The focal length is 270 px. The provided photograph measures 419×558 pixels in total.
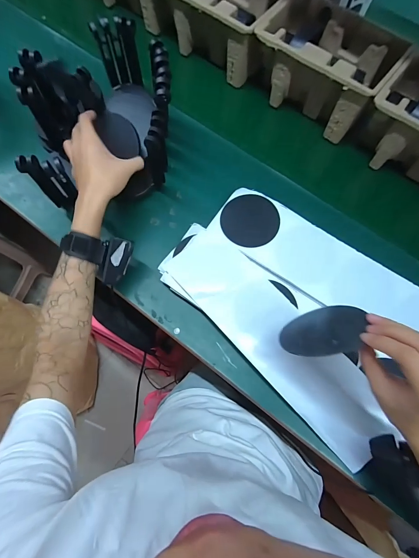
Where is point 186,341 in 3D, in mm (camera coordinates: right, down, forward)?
(-37, 99, 415)

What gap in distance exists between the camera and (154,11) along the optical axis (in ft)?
1.998

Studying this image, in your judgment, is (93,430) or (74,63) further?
(93,430)

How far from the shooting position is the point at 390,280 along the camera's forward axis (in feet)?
1.404

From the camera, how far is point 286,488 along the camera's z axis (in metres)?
0.397

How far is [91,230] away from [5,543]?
0.328 meters

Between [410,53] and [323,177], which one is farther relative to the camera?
[323,177]

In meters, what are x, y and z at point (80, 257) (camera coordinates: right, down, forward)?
(-0.175, -0.026, 0.364)

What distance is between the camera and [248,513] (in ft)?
0.825

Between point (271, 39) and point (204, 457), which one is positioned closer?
point (204, 457)

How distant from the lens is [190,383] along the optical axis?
0.555 m

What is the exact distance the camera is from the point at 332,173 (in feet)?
2.001

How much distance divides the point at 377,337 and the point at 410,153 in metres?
0.423

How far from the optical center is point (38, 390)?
286 mm

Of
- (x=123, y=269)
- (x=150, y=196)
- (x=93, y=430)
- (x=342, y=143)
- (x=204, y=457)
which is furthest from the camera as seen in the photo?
(x=93, y=430)

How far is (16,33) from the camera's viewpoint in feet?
2.297

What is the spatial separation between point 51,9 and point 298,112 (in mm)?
765

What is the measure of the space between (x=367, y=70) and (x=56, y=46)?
2.067 ft

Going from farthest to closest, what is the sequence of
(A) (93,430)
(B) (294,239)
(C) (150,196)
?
1. (A) (93,430)
2. (C) (150,196)
3. (B) (294,239)

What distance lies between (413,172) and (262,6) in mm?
406

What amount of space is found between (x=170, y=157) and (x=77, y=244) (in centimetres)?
25.5

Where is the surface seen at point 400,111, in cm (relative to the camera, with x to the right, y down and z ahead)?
(28.7, -24.9, 45.8)

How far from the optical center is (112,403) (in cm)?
103.5
